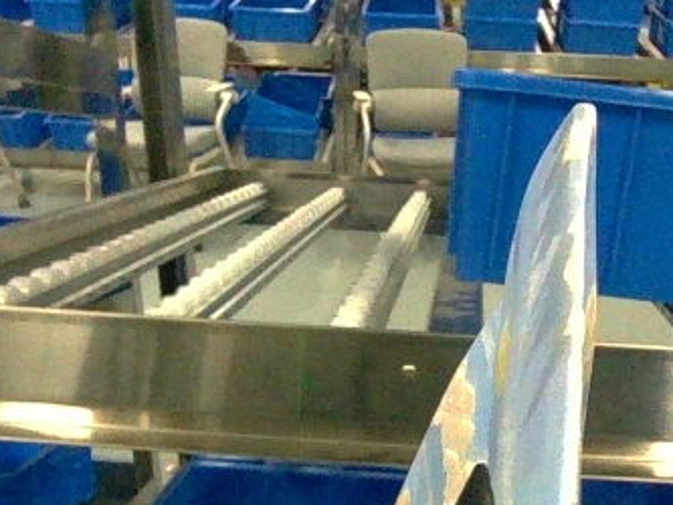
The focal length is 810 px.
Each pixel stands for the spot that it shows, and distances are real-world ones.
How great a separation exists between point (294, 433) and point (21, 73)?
0.709m

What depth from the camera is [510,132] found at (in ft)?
2.062

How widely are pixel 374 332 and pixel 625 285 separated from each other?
23.7 cm

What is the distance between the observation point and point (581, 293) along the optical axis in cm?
8.5

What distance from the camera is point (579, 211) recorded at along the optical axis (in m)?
0.094

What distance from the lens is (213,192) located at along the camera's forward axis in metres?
1.386

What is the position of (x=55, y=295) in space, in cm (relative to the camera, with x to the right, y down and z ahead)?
(-25.6, 4.2, 78.6)

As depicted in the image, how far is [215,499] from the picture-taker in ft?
3.862

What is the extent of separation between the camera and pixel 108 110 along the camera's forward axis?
132.6 centimetres

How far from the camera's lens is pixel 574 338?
3.18 inches

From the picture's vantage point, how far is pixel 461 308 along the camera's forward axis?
0.667 meters

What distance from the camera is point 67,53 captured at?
1.193 meters

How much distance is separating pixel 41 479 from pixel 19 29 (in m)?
0.677

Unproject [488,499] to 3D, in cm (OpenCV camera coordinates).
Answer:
(1.6, 2.6, 8.1)

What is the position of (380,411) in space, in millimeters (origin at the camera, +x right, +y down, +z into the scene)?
(31, 109, 549)
